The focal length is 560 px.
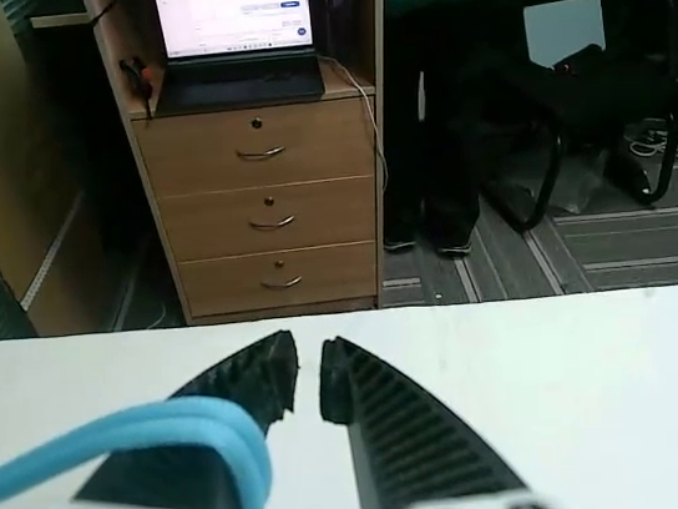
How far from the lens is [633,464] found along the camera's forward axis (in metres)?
0.385

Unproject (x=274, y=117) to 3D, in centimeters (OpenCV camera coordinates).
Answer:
(-13.7, -29.1, 121.1)

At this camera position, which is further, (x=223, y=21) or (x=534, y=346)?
(x=223, y=21)

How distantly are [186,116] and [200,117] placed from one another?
27mm

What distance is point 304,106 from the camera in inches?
47.41

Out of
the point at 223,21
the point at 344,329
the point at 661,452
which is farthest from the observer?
the point at 223,21

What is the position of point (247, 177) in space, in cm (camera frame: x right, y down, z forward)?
(-20.7, -17.4, 128.3)

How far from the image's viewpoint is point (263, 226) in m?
1.358

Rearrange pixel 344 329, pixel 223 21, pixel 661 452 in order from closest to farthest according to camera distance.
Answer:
pixel 661 452, pixel 344 329, pixel 223 21

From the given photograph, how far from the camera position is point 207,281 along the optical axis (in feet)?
4.696

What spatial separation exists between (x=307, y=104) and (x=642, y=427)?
95.8 centimetres

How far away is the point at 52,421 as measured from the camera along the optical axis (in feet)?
1.605

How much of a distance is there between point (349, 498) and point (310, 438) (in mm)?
59

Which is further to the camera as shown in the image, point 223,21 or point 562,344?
point 223,21

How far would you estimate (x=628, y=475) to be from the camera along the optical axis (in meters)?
0.380

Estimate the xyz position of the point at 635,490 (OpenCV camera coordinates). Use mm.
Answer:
(199, 159, 371)

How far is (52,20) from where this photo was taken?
118.7 cm

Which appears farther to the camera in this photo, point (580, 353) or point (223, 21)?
point (223, 21)

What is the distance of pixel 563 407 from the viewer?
0.428m

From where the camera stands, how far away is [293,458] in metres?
0.419

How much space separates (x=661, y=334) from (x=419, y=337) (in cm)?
20.6

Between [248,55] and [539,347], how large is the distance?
3.547 feet

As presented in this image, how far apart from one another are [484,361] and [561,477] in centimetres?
11.4
